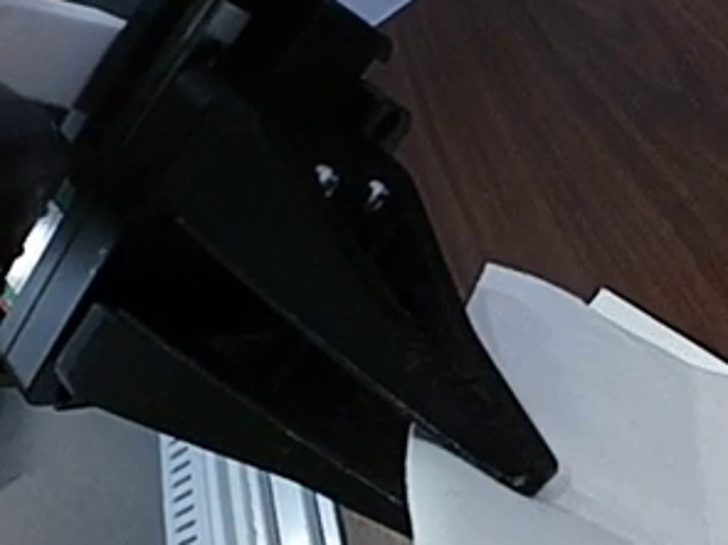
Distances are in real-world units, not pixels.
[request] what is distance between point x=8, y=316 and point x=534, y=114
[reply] Point x=534, y=114 lies at a distance from point x=8, y=316 of about 410 millimetres.
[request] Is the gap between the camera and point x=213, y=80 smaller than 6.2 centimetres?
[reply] no
